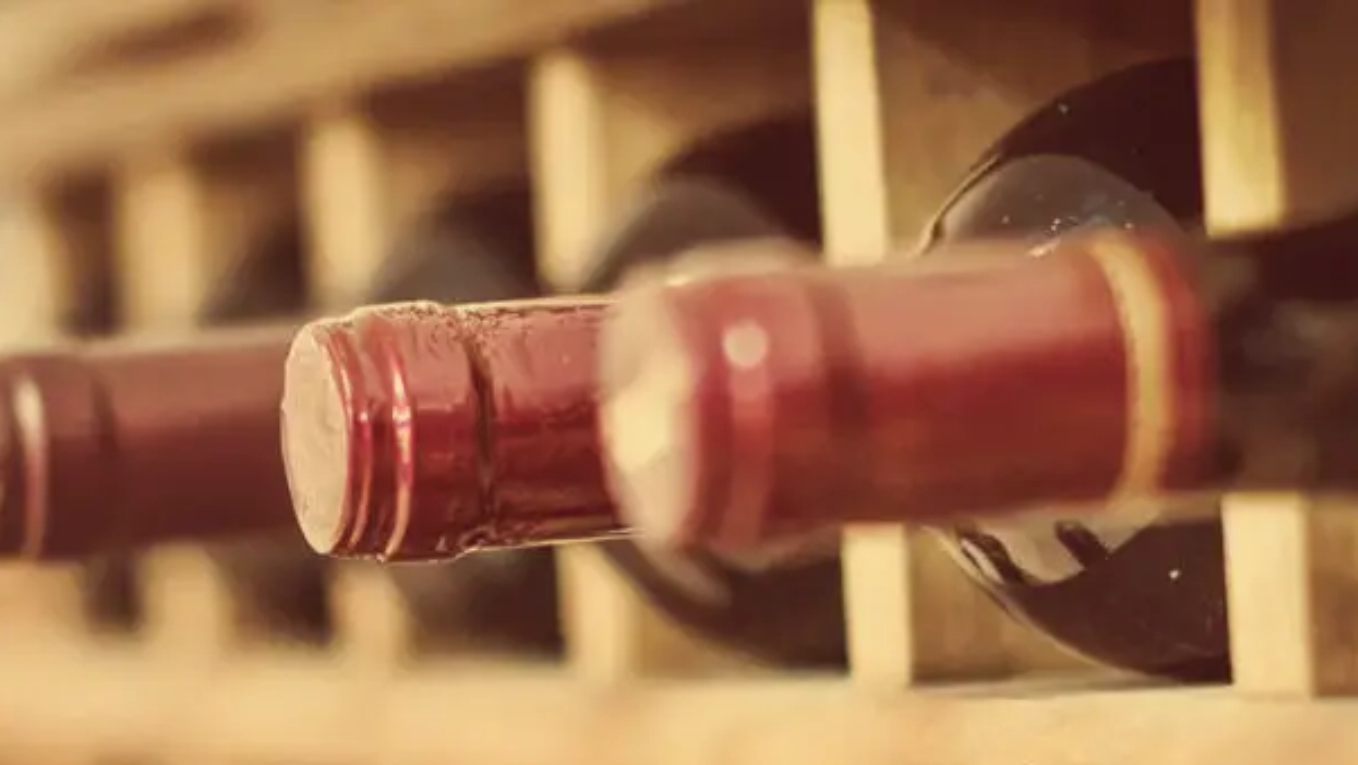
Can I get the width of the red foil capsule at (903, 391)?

About 2.5 centimetres, judging by the image.

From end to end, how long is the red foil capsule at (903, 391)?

Looks like 5.9 centimetres.

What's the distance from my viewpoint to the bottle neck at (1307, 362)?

Depth: 47.9 centimetres.

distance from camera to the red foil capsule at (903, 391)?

Roughly 45.4 centimetres.

